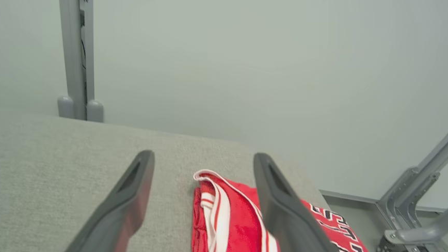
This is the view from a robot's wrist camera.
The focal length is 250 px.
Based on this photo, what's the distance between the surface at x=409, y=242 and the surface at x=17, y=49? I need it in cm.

113.5 centimeters

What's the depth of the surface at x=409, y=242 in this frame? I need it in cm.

72.8 centimeters

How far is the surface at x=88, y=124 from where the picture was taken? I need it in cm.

35.1 centimeters

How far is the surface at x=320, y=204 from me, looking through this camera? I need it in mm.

343 millimeters

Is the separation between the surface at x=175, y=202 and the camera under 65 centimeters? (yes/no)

Yes

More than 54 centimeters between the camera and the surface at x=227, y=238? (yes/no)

No

